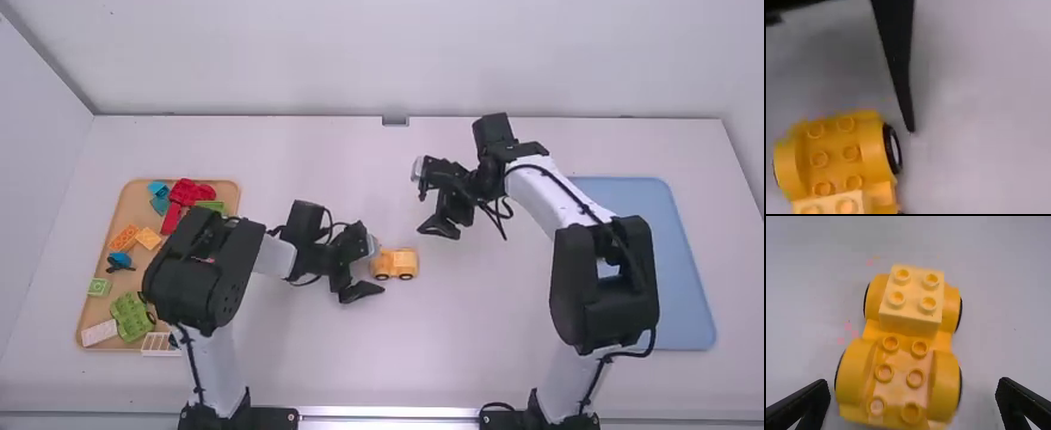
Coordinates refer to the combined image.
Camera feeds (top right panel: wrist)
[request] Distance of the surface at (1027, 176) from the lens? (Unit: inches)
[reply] 8.6
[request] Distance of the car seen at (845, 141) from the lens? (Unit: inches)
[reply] 8.4
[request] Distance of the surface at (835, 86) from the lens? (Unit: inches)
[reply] 10.4
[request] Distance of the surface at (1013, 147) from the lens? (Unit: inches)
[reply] 8.9
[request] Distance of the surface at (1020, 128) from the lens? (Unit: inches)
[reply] 9.0
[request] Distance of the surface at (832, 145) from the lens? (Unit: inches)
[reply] 8.4
